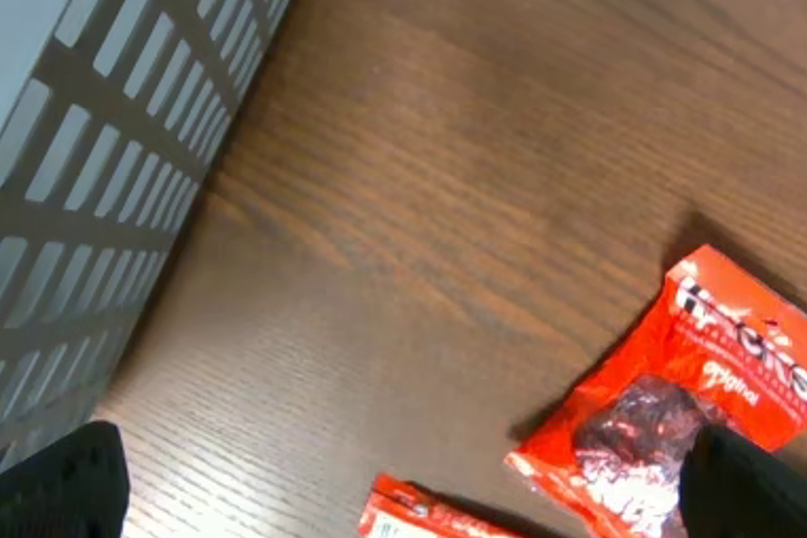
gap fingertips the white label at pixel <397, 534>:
29.3 cm
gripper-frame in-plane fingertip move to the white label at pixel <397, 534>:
Left 0.1 cm; down 23.3 cm
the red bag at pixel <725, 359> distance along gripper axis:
21.2 cm
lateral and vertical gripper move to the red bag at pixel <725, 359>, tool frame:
Right 16.6 cm; down 14.5 cm
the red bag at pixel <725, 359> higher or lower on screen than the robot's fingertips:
Higher
